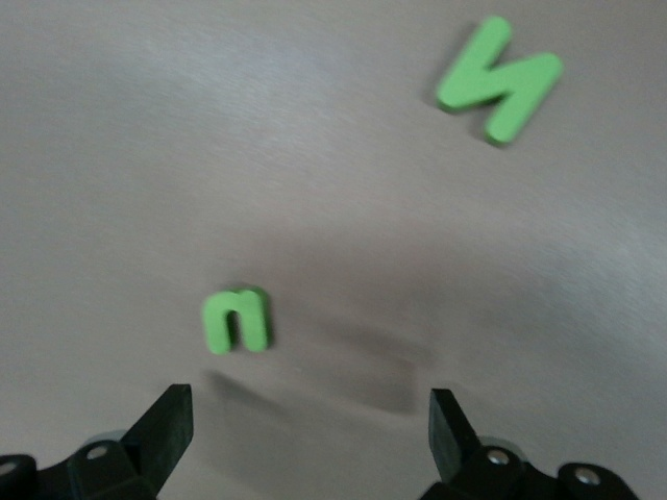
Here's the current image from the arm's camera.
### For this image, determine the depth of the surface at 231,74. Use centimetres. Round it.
15 cm

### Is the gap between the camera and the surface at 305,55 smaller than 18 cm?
yes

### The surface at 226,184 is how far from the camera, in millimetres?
153 mm

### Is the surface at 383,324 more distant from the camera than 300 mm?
no

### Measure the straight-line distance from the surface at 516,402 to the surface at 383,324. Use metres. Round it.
0.06 m

